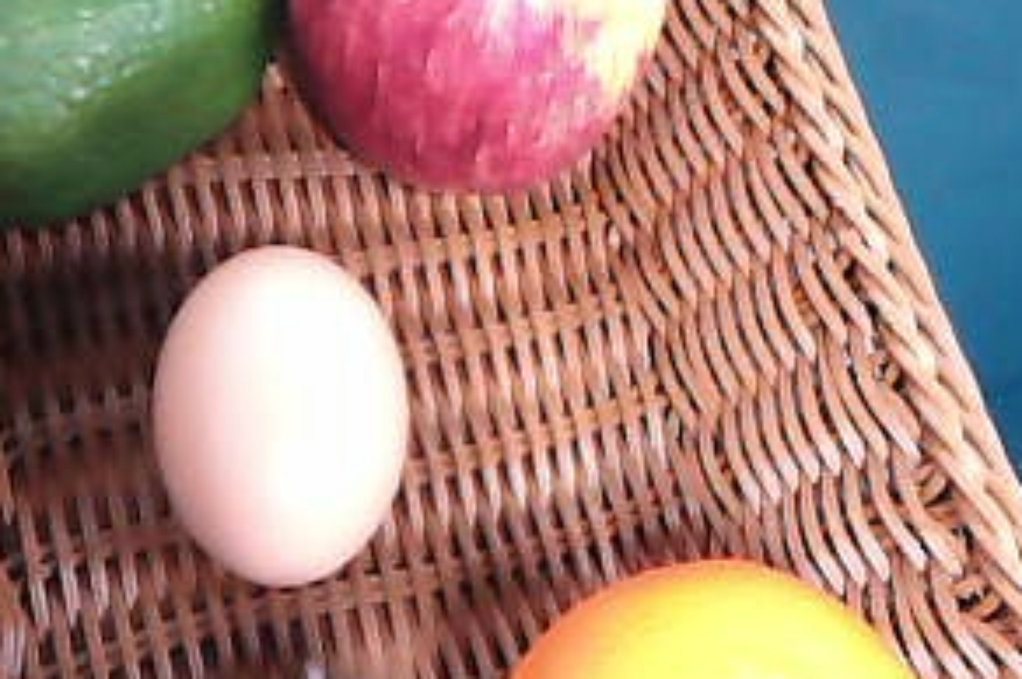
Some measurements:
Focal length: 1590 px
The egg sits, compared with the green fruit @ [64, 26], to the right in the photo.
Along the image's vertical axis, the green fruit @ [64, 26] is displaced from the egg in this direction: up.
